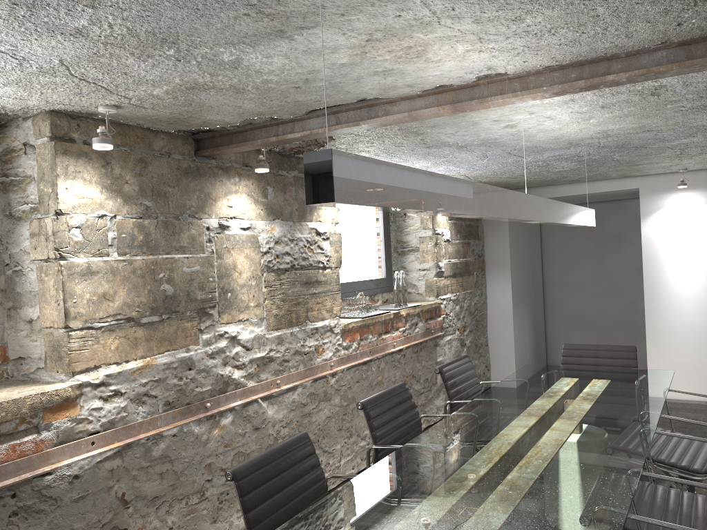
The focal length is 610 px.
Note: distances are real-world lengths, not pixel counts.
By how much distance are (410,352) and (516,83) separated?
306cm

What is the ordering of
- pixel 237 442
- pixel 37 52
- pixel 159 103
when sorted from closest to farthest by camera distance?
pixel 37 52 → pixel 159 103 → pixel 237 442

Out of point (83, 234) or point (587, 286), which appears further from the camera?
point (587, 286)

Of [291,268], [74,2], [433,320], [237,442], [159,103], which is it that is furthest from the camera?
[433,320]

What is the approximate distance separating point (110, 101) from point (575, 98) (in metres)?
1.92

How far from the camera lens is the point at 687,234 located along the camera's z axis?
225 inches

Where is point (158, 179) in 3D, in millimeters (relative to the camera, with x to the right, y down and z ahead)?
(-903, -395, 2834)

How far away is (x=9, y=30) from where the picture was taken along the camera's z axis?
160 centimetres

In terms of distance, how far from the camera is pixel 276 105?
251 centimetres

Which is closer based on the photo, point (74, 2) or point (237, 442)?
point (74, 2)

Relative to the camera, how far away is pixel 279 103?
2.49 meters

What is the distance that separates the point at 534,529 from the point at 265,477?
2.93 ft

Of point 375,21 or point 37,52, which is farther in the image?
point 37,52

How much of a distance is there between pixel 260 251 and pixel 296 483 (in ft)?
5.01

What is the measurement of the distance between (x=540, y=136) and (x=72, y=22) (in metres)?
2.68

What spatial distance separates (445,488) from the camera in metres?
2.08

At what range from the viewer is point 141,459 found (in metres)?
2.68

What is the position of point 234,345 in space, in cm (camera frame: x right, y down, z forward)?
(-63, 42, 323)

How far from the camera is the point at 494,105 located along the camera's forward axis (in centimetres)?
234

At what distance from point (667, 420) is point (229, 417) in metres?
3.86

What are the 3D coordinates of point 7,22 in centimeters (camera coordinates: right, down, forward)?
(-88, -61, 155)

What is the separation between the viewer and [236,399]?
10.4ft

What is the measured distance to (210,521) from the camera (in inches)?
119
